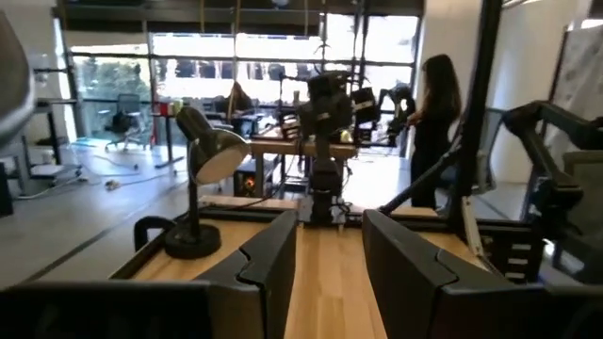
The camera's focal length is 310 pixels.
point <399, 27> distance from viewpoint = 4.16 m
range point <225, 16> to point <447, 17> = 3.00 m
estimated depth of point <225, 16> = 4.39 m
